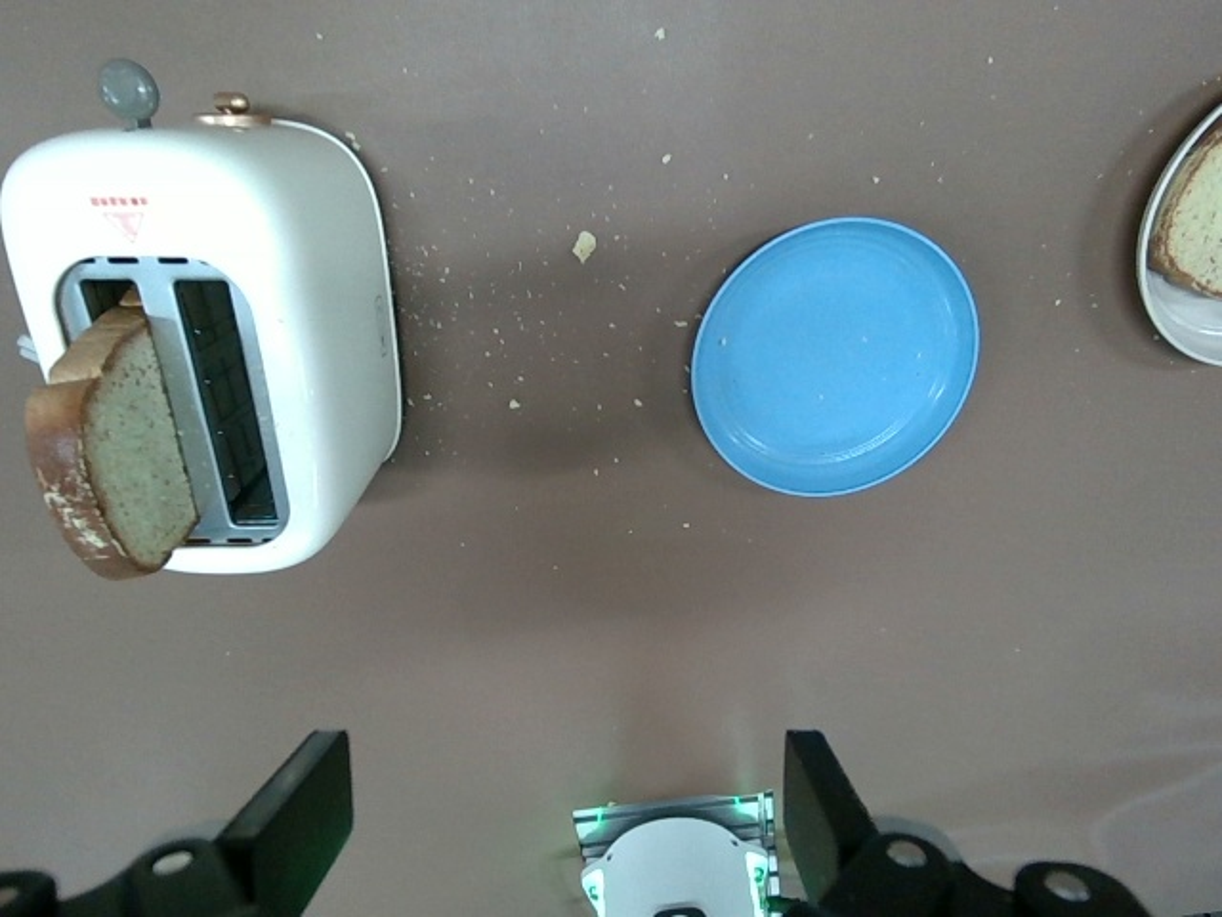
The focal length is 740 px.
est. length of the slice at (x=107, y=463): 10.3 cm
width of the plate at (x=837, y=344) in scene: 19.9 cm
